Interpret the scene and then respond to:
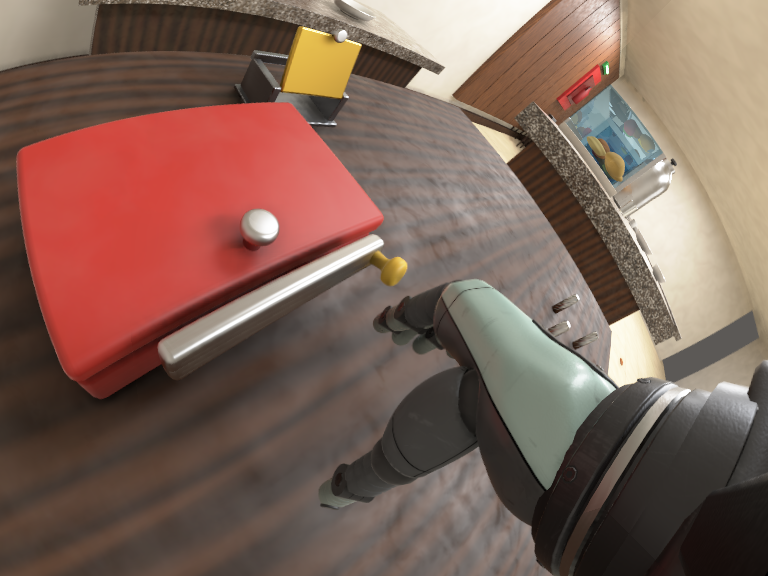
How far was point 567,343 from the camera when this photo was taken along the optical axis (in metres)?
0.505

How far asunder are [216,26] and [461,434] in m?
1.170

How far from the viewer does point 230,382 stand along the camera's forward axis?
0.178 meters

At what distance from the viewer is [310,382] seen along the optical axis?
0.693ft

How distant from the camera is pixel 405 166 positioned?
44.0 cm

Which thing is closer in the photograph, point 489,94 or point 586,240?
point 586,240

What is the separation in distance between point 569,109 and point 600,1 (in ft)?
12.792

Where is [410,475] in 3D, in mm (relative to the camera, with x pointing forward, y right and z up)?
(105, 10, -68)

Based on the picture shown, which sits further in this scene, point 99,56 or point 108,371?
point 99,56

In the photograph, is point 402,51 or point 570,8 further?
point 570,8

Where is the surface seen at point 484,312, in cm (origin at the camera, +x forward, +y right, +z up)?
(10.9, 3.5, -0.9)

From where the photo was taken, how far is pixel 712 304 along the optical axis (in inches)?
210.43

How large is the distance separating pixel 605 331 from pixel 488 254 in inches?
20.70

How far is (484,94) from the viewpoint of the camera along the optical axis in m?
3.531

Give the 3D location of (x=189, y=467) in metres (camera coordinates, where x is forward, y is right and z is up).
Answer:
(0.138, -0.108, -0.100)

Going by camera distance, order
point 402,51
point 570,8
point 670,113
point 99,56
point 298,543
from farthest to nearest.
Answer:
point 670,113, point 570,8, point 402,51, point 99,56, point 298,543

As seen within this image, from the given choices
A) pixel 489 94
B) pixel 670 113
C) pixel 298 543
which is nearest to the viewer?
pixel 298 543

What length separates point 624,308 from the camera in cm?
118.2

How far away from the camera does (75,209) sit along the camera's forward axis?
100 mm

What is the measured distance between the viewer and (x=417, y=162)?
0.471 metres

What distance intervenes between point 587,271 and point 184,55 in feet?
5.051

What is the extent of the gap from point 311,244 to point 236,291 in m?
0.053

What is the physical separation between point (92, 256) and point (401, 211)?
322 mm
